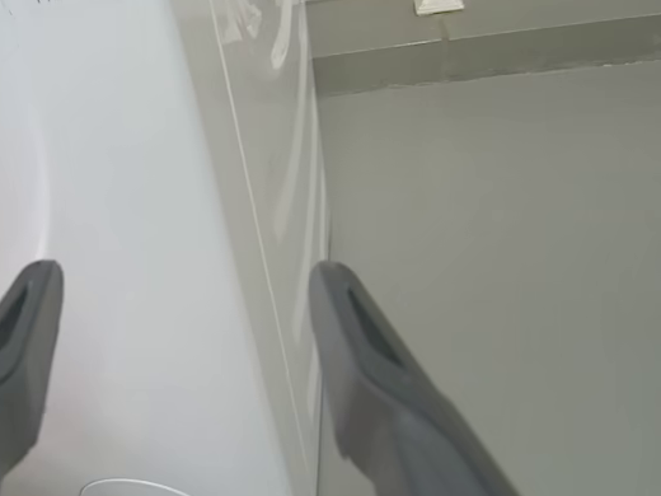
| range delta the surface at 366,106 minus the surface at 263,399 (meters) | 0.65 |
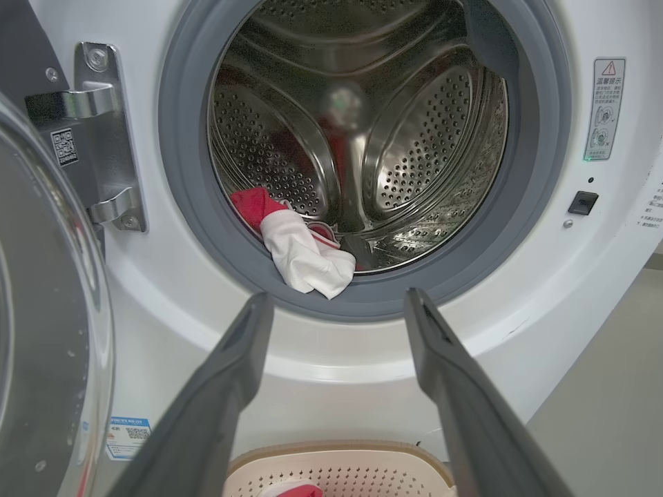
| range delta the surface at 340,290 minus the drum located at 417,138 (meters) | -0.20 |
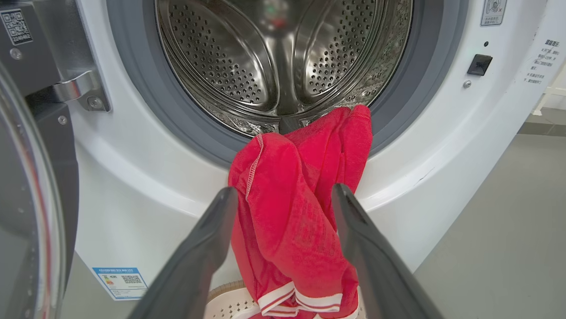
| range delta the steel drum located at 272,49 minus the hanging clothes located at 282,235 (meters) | 0.23 |
